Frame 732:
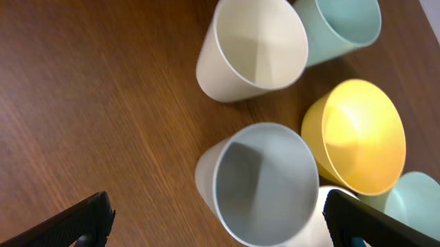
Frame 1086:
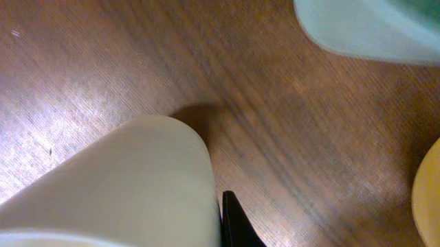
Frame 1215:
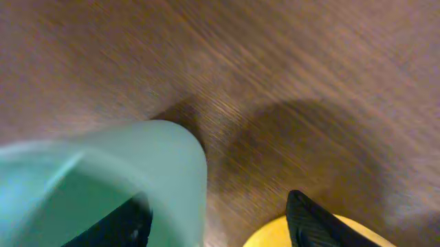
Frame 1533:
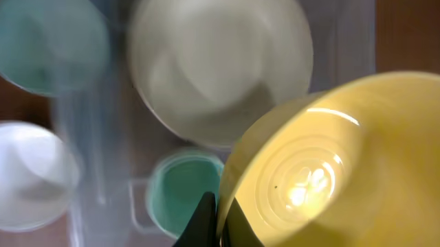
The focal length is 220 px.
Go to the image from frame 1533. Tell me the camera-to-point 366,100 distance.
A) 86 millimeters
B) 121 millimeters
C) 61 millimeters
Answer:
B
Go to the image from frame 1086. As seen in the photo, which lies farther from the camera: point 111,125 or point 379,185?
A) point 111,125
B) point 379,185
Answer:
A
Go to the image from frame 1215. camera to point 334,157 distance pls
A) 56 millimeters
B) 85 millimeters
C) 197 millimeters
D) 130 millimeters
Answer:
D
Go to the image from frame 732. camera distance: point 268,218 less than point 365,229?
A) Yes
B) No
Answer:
B
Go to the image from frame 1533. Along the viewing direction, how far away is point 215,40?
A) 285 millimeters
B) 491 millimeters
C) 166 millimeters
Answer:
A
